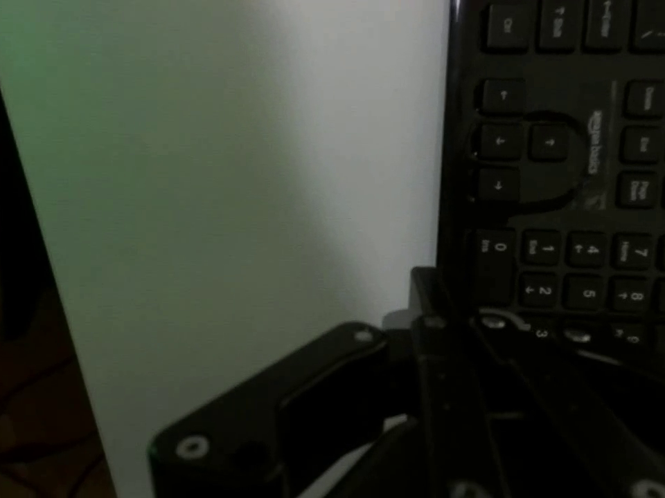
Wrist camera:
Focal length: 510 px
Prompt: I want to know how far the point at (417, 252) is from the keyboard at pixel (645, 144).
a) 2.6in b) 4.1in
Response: b)

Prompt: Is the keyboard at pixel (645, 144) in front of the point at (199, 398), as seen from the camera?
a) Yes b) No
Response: a)

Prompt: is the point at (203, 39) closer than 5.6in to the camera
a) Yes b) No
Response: b)

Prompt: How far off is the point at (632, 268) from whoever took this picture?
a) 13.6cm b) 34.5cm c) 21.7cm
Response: c)

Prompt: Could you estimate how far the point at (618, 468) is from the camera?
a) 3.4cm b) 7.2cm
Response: b)

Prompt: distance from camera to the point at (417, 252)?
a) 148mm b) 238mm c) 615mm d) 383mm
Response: b)

